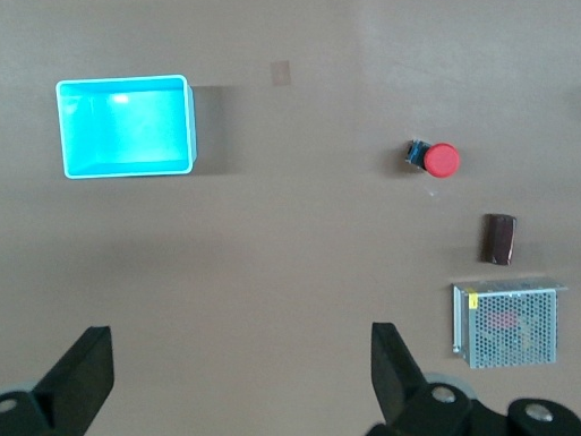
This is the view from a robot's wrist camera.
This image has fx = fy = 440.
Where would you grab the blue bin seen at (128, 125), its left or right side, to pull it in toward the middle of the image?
Right.
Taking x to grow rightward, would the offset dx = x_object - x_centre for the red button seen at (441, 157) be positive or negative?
Positive.
